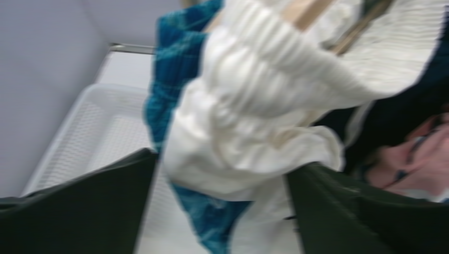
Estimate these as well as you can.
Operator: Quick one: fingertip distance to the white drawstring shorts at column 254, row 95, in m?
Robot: Distance is 0.075 meters.
